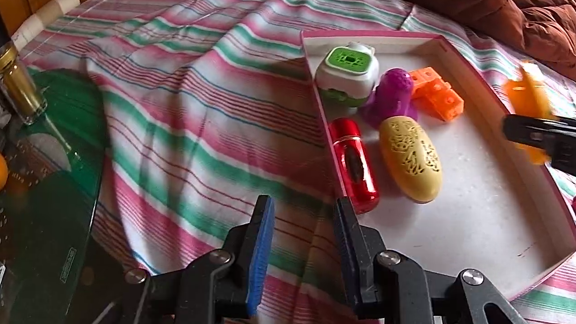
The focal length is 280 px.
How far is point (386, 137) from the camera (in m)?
0.201
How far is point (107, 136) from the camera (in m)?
0.206
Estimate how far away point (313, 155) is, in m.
0.217
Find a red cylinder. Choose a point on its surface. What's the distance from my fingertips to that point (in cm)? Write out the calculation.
Where the fingertips would meet: at (301, 203), depth ≈ 13.1 cm
Red cylinder: at (350, 152), depth ≈ 19.0 cm
Ahead = object depth − fingertip depth = 19.0 − 13.1 = 5.9 cm
Right of the fingertips ≈ 3.4 cm
Down from the fingertips ≈ -2.0 cm
Straight-line distance = √(ahead² + right² + down²) = √(5.9² + 3.4² + (-2.0)²) = 7.1 cm
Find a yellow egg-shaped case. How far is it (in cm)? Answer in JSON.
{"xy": [411, 158], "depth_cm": 18.1}
